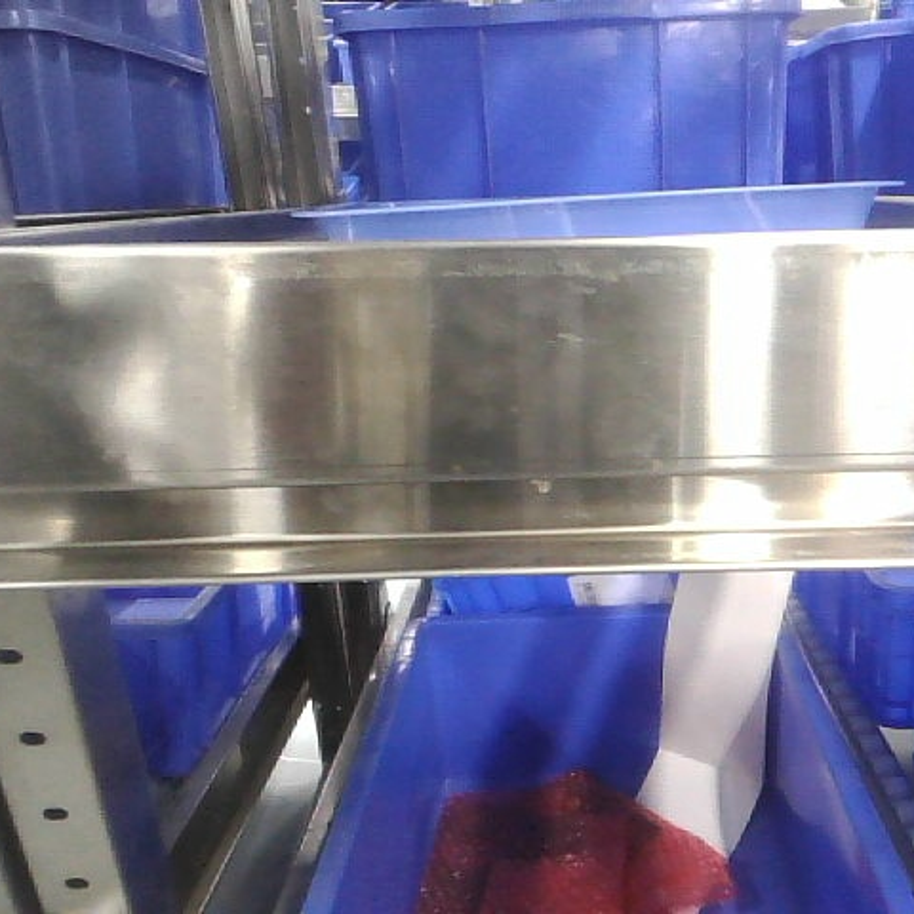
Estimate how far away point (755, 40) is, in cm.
72.1
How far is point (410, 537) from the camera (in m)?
0.307
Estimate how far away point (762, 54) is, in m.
0.723
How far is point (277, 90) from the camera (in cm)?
97.2
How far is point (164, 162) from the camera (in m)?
0.923
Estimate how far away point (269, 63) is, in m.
0.963
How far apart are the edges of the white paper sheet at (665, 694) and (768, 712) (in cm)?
9.9
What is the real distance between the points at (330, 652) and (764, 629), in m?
0.659
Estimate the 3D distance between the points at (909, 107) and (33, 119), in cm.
73.6
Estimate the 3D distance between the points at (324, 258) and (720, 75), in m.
0.559
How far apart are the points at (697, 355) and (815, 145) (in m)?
0.758
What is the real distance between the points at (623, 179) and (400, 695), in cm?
45.6
